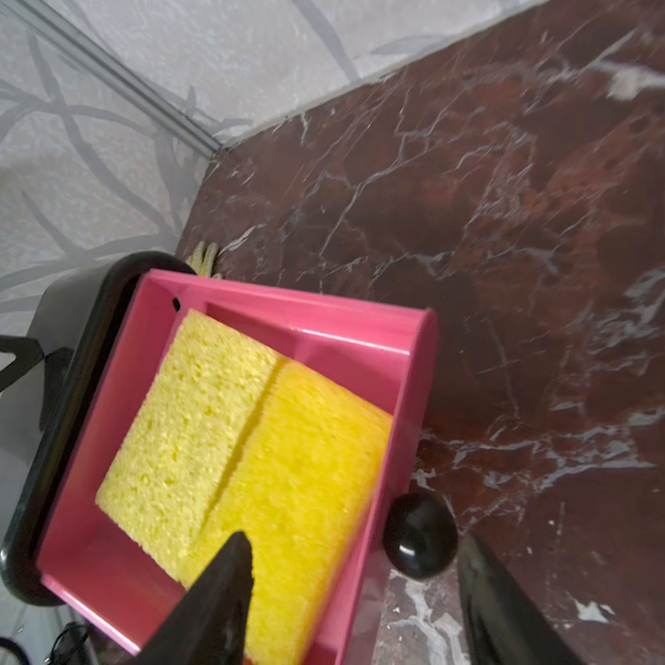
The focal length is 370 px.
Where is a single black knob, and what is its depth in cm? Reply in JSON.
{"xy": [418, 535], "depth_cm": 14.0}
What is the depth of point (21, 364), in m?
0.252
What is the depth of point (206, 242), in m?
0.611
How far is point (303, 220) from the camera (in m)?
0.444
